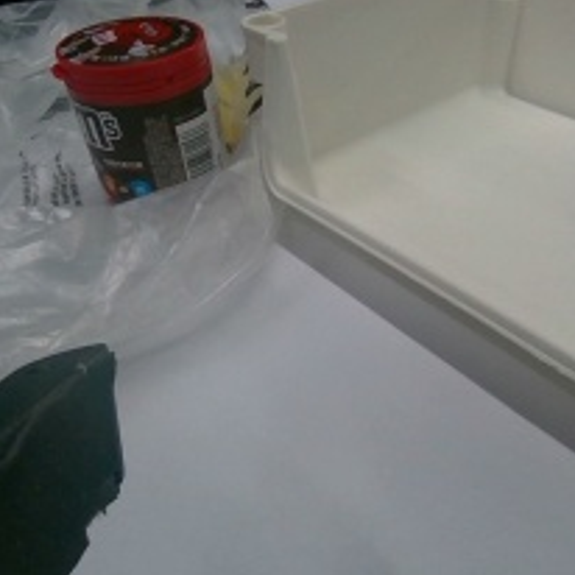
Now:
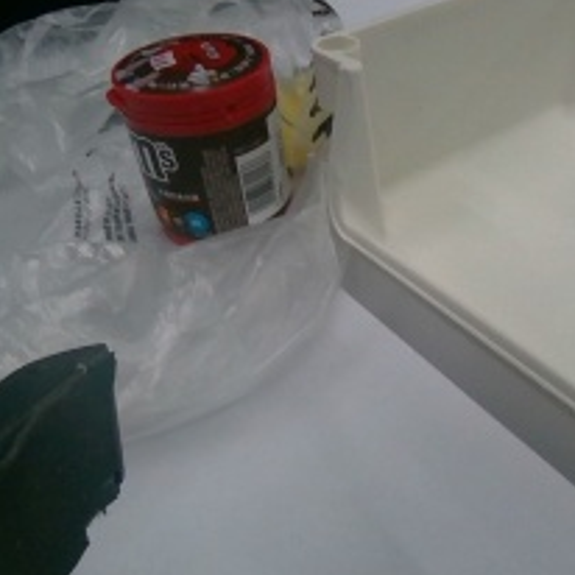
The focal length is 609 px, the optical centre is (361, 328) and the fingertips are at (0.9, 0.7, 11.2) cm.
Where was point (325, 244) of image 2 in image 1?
[260, 197]
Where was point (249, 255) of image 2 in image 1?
[190, 203]
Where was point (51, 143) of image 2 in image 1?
out of view
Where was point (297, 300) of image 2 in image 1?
[235, 244]
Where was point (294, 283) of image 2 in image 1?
[232, 229]
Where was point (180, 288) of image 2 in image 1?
[126, 237]
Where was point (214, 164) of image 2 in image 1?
[156, 133]
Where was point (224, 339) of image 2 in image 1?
[171, 279]
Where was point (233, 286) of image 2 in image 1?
[176, 231]
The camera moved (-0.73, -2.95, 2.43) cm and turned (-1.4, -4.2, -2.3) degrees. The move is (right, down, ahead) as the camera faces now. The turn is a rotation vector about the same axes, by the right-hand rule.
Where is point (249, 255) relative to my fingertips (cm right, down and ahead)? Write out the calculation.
In image 1: (190, 203)
Lens distortion: small
Without the rotation = (190, 203) rotated by (1.4, 4.2, 2.3) degrees = (242, 184)
Disparity in y = 184 - 255 = -71 px
Pixels from centre = 184 - 328 = -144 px
Depth = (focal length × move down - pixels from centre × move ahead) / disparity = (609 × (-2.95) - (-144) × 2.43) / (-71) = (-1796.55 - (-349.92)) / (-71) = -1446.63 / (-71) = 20.4 cm
Right of the camera = (x - centre x) × depth / focal length = (249 - 361) × 20.4 / 609 = -3.8 cm
Down from the camera = (y - centre y) × depth / focal length = (255 - 328) × 20.4 / 609 = -2.4 cm
From the fingertips = (right, down, depth) - fingertips = (-3.8, -2.4, 20.4) - (0.9, 0.7, 11.2) = (-4.7, -3.1, 9.2) cm
Would closing now pinch that exact spot? no
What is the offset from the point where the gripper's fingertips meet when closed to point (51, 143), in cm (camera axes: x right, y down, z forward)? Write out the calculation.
In image 1: out of view, so can't triangulate
Depth by eye ≈ 28.4 cm
Right of the camera ≈ -14.6 cm
Down from the camera ≈ -8.7 cm
From the fingertips = (right, down, depth) - fingertips = (-14.6, -8.7, 28.4) - (0.9, 0.7, 11.2) = (-15.5, -9.4, 17.2) cm
Would closing now pinch that exact spot? no
